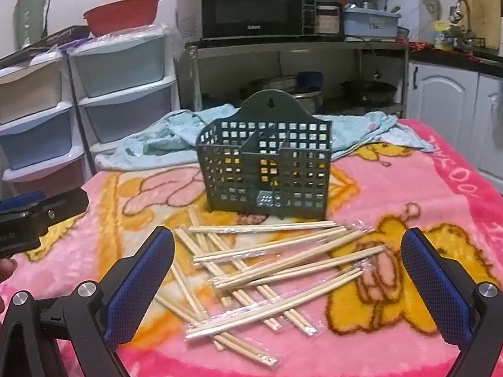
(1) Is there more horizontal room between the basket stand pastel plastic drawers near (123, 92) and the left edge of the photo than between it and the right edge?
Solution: No.
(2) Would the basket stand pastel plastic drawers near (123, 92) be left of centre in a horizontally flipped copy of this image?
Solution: No.
